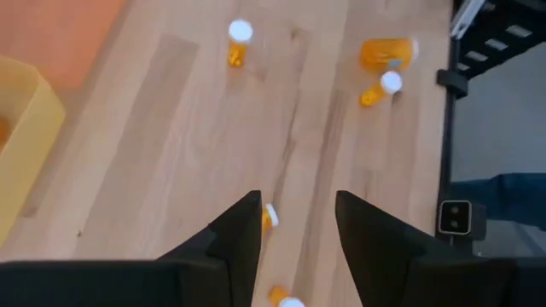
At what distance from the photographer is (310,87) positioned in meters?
0.379

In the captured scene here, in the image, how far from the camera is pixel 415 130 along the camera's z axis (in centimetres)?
40.2

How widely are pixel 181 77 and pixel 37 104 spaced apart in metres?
0.145

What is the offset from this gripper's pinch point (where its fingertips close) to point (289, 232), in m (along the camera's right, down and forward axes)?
(0.007, 0.072, 0.219)

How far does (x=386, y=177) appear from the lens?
0.375 meters

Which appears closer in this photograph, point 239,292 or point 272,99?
point 239,292

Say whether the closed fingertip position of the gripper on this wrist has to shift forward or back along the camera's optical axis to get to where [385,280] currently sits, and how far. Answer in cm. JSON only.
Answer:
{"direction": "back", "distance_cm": 4.1}

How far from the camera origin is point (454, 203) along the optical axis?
1.171ft

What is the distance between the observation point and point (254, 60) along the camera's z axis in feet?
1.211

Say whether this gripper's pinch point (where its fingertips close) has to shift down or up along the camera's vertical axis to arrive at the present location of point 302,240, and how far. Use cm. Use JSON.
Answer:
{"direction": "down", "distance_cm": 8.1}

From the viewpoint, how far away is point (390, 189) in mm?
372

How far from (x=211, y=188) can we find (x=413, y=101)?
0.321 m

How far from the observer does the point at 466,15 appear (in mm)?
454

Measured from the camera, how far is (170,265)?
35 millimetres

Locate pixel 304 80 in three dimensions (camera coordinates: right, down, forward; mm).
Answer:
(40, -104, 379)

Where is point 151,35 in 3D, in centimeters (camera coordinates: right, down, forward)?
(-15.5, -15.2, 34.4)

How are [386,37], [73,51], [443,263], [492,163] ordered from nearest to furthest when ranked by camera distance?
[443,263] → [73,51] → [386,37] → [492,163]

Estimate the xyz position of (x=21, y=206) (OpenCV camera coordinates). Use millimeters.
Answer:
(-253, 51, 273)

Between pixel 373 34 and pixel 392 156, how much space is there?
193 millimetres

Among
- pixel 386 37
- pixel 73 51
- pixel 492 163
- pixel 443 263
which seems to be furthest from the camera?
pixel 492 163

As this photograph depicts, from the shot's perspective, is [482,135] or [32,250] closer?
[32,250]

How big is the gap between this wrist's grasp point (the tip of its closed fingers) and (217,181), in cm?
22.8

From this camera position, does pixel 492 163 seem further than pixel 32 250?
Yes

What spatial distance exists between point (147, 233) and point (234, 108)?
0.174m

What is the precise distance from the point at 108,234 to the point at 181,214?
0.074m

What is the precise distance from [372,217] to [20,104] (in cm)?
37.5

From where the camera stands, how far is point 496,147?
1.498 meters
